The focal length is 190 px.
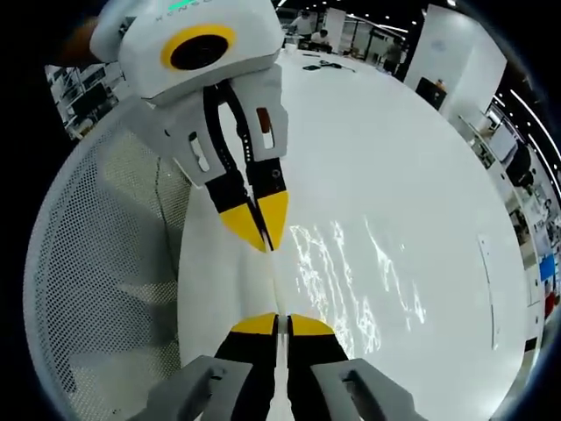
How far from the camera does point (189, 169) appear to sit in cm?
10.3

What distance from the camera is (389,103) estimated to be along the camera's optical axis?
0.490 metres

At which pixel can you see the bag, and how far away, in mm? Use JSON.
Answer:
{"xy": [351, 281], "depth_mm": 194}

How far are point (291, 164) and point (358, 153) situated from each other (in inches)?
5.35

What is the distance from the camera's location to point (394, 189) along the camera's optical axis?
0.873 feet

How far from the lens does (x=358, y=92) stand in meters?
0.483

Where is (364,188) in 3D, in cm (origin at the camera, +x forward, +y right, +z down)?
(26.0, 12.8, -5.8)

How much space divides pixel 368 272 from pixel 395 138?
35.9 centimetres

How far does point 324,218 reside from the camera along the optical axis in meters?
0.229

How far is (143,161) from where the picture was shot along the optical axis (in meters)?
0.187

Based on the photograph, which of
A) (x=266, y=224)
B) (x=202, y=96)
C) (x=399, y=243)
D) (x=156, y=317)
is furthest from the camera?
(x=399, y=243)

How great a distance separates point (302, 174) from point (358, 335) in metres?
0.223

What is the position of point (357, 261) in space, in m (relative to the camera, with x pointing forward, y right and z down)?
(0.205, 0.091, 0.043)

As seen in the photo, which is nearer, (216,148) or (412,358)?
(216,148)

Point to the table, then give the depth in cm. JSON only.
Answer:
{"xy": [412, 175], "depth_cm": 29.2}

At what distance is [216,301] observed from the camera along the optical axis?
173 mm

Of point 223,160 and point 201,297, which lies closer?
point 223,160

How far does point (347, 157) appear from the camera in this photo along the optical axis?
11.42 inches

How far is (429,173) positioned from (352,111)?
0.802 ft
